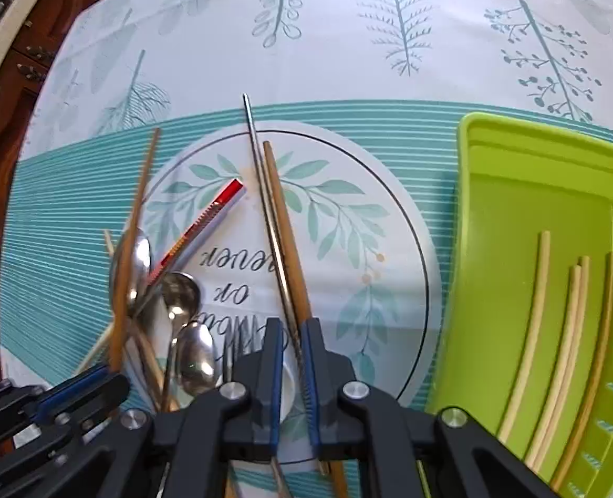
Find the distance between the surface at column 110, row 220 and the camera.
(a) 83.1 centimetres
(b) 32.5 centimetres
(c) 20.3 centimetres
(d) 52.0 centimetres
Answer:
(c) 20.3 centimetres
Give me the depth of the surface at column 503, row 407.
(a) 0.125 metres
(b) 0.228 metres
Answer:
(a) 0.125 metres
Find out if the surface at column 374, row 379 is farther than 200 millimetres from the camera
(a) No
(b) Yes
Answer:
(a) No
